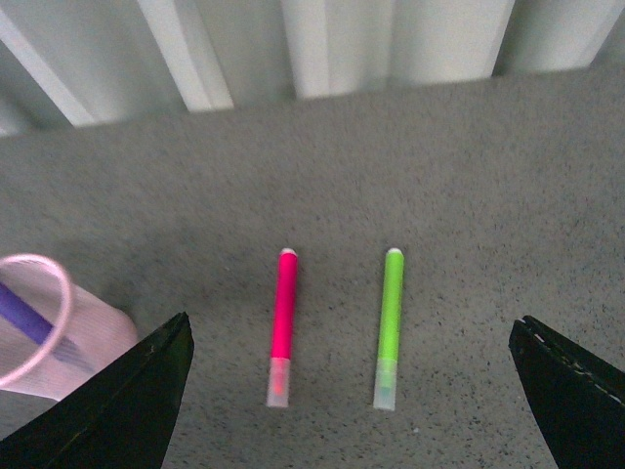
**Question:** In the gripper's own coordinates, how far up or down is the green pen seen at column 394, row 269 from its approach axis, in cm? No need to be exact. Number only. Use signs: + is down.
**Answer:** 12

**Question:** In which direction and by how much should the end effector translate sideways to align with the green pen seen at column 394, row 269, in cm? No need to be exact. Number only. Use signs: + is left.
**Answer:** -6

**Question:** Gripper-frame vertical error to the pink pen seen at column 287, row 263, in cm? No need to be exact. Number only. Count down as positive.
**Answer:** 12

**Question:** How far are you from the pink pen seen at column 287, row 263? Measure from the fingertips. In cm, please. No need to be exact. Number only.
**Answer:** 25

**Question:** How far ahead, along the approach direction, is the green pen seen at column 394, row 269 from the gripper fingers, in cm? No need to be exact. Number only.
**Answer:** 20

